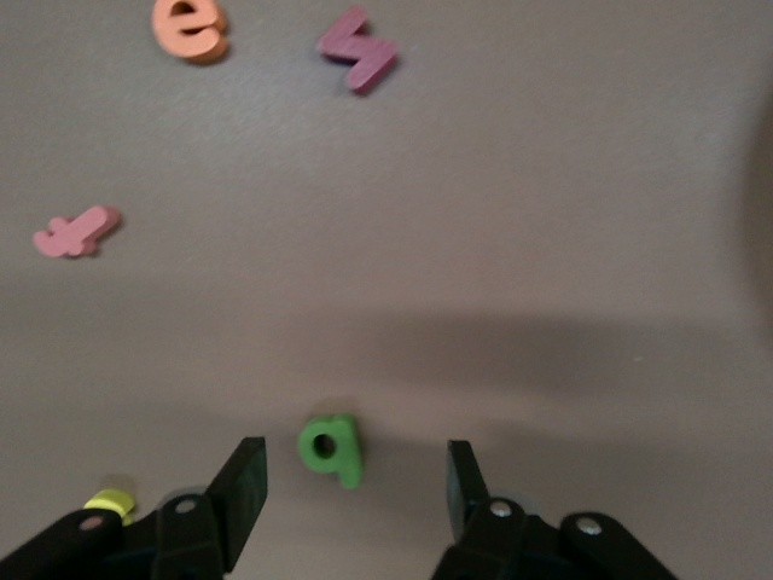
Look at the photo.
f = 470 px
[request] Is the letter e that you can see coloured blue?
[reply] No, it's orange.
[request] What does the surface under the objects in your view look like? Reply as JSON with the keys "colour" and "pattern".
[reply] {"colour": "greyish beige", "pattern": "plain"}
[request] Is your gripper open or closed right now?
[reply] Open.
[request] Left or right of the gripper: the green bowl-and-stem letter at column 329, row 450?
[reply] Left, no doubt.
